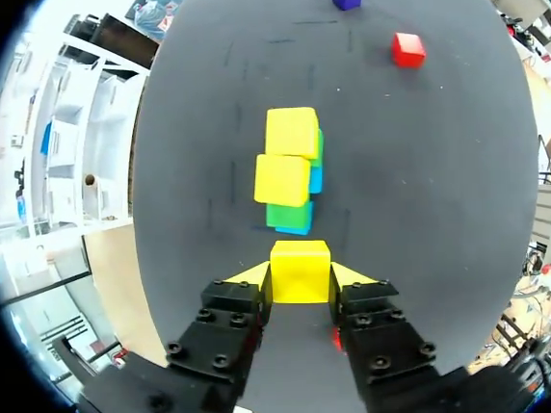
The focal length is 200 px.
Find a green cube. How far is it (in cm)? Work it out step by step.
Location: (278, 217)
Endpoints: (266, 215), (309, 215)
Apparent size = 309 - 266 = 43 px
True size ~ 3.5 cm
Distance = focal length * true size / apparent size = 200 * 3.5 / 43 = 16.3 cm
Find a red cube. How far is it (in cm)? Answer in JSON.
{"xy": [407, 48], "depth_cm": 15.5}
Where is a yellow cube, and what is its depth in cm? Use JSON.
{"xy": [292, 128], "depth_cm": 12.2}
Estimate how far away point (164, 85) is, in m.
0.246
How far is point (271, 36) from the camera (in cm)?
21.2
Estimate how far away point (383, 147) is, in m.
0.196
